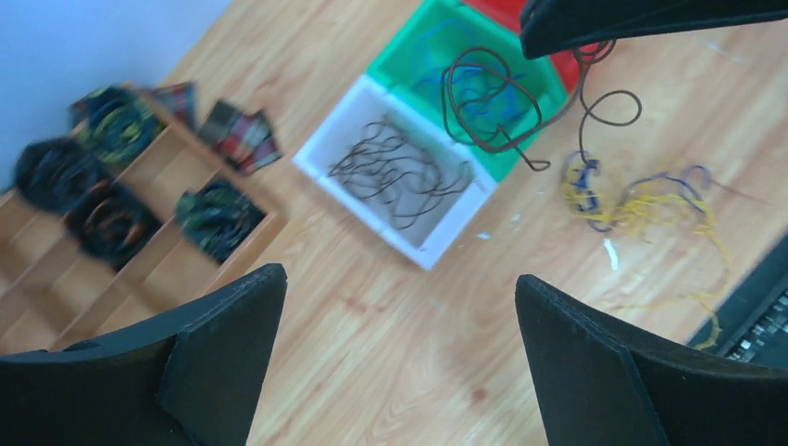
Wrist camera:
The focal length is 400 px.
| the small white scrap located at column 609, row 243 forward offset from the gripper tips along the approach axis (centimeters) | 19 |
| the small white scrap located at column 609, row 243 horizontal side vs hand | right |
